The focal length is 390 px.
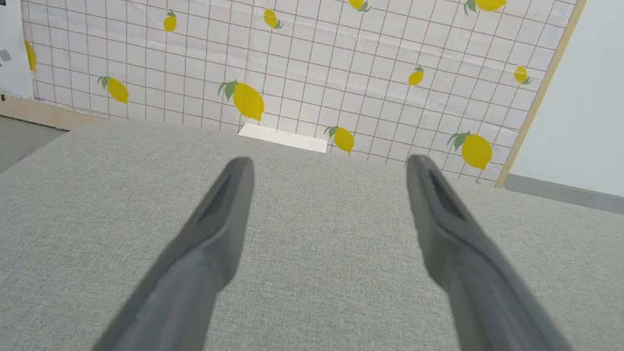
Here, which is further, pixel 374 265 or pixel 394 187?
pixel 394 187

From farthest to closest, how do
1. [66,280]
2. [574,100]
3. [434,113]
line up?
[574,100], [434,113], [66,280]

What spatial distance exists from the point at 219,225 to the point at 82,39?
1035 mm

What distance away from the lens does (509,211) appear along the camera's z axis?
1.401 feet

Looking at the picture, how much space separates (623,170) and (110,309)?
1403 millimetres

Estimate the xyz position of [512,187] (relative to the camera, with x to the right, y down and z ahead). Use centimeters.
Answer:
(61.4, 3.4, 119.4)

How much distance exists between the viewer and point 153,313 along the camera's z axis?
0.216 feet

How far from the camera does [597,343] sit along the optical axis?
0.919 feet

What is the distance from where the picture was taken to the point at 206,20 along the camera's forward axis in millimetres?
855

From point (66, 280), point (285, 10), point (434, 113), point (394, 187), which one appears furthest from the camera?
point (434, 113)

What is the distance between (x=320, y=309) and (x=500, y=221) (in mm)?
231

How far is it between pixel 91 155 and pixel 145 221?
13.3 centimetres

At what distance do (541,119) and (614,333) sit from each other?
94.7 cm

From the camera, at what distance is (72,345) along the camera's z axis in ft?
0.723

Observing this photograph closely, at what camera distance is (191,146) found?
427mm

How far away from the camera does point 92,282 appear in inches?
10.09

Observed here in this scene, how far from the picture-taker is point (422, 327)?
0.267 m

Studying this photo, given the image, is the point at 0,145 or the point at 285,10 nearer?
the point at 285,10

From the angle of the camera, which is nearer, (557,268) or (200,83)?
(557,268)

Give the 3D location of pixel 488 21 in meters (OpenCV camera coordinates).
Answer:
(0.380, -0.333, 0.807)

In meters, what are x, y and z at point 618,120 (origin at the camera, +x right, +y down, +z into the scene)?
(0.872, -0.157, 1.075)

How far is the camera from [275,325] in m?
0.250

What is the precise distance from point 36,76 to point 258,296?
1.024m
